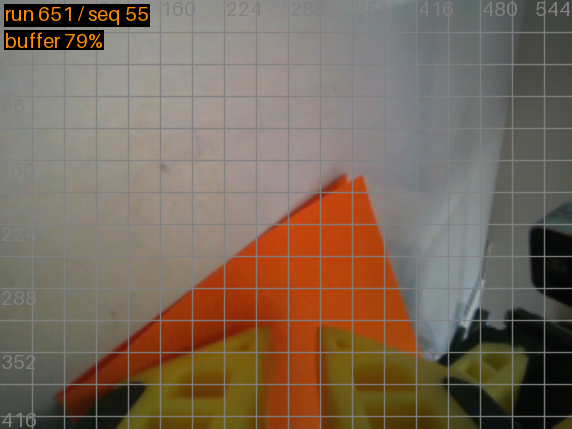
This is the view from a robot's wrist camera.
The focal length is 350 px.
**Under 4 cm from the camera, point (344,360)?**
no

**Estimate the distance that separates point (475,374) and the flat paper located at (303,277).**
The distance is about 11.0 cm.

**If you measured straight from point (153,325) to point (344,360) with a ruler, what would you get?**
That's roughly 3.9 cm.

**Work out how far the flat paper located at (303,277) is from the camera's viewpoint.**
The flat paper located at (303,277) sits about 11.0 cm away.

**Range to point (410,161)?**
About 17.6 cm.

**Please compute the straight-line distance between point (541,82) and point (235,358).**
Estimated: 58.6 cm.

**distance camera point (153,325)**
The depth is 6.9 cm.

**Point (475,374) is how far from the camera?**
Roughly 16.0 cm from the viewpoint.

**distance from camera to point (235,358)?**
Roughly 7.3 cm from the viewpoint.

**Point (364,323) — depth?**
Around 15.0 cm.

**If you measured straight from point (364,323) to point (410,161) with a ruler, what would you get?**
I'd say 8.3 cm.

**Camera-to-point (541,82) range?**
It's about 48.1 cm away.

